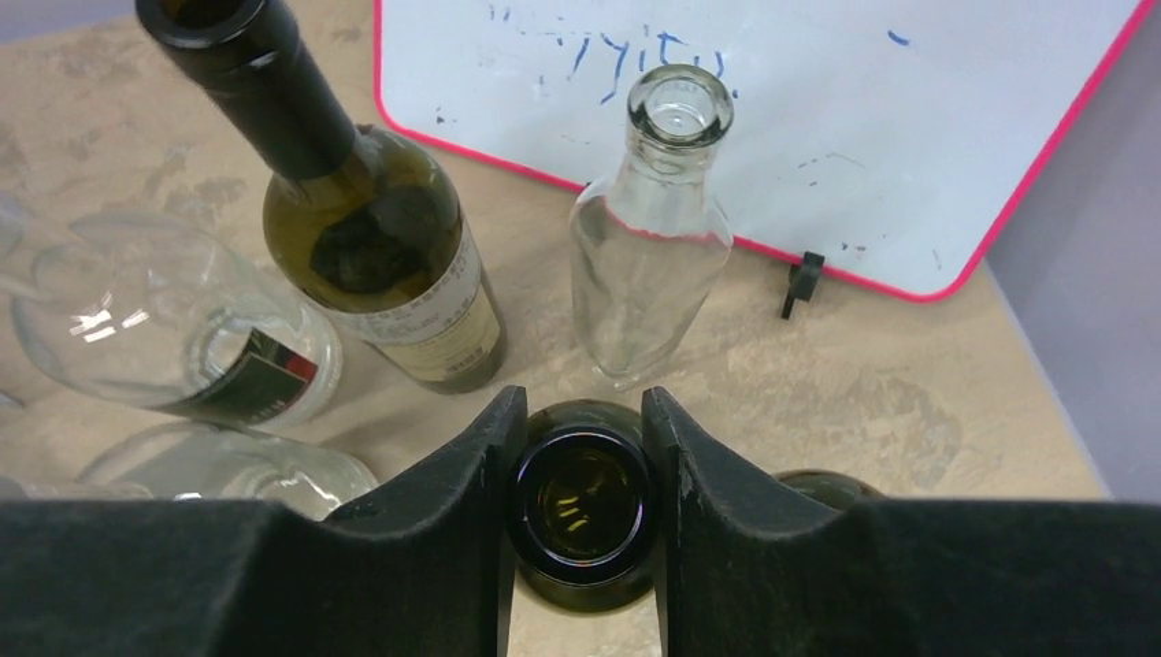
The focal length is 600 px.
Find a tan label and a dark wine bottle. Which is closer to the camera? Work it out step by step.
Tan label: at (437, 359), depth ≈ 30.4 cm
Dark wine bottle: at (368, 236), depth ≈ 20.8 cm
Compare the depths: 20.8 < 30.4
Answer: dark wine bottle
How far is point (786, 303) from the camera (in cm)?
41.1
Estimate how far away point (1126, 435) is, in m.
0.41
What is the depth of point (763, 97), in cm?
35.1
